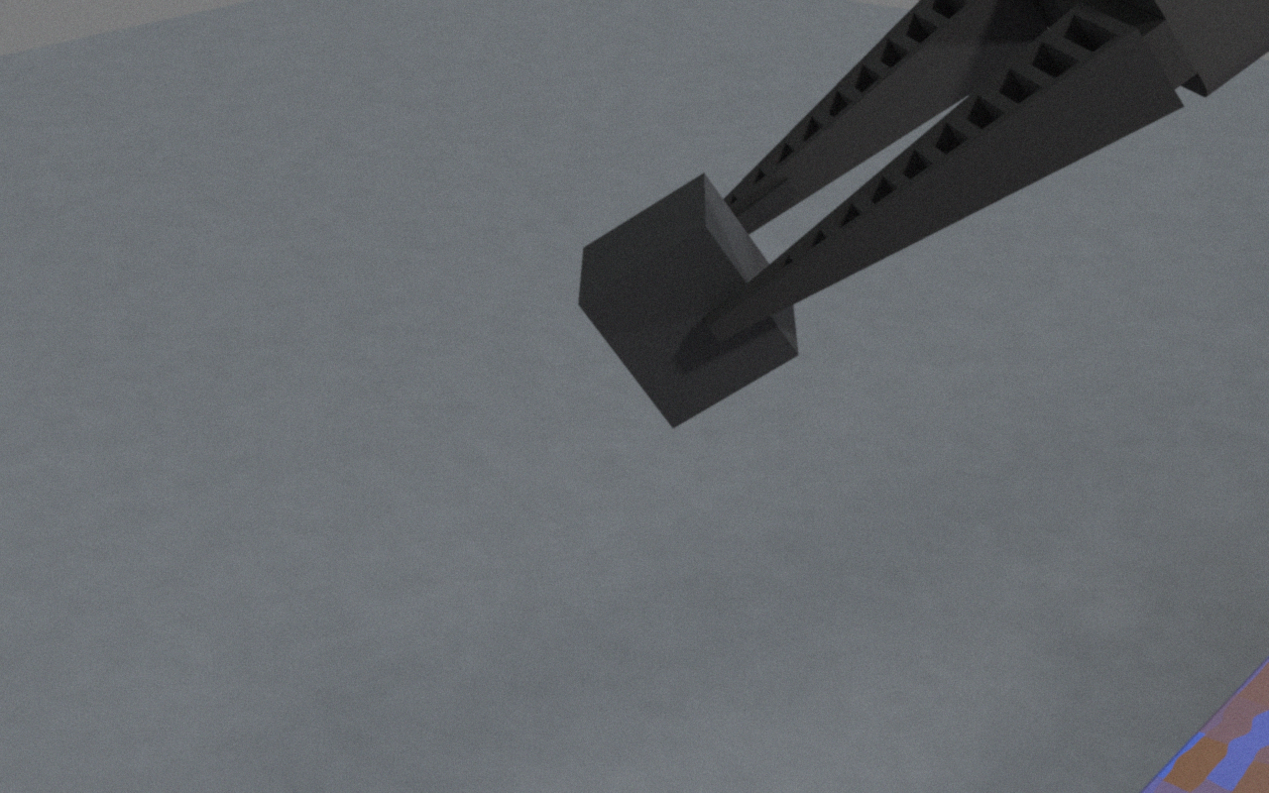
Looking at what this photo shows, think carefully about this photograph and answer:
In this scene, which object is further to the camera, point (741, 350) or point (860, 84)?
point (860, 84)

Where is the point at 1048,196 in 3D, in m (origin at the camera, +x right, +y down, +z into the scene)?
(0.846, -0.408, 4.537)

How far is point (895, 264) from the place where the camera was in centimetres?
411.0

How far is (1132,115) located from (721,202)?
3.41 inches

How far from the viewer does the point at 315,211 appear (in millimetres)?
4388

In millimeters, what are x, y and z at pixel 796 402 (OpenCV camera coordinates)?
(252, 10, 3453)

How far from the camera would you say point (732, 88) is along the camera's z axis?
17.667 feet

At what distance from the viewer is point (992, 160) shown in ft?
1.348

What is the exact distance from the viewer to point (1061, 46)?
1.362 ft

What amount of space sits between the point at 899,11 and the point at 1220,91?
1.152 m

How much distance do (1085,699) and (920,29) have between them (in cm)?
219.8

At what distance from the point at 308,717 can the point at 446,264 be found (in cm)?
167.1

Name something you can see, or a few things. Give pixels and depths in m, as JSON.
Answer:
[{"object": "block", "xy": [671, 295], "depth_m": 0.434}]

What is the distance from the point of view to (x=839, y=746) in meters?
2.478

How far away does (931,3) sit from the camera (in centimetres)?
48.0

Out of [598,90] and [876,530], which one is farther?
[598,90]

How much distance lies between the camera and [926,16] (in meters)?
0.473

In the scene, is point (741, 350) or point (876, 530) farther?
point (876, 530)
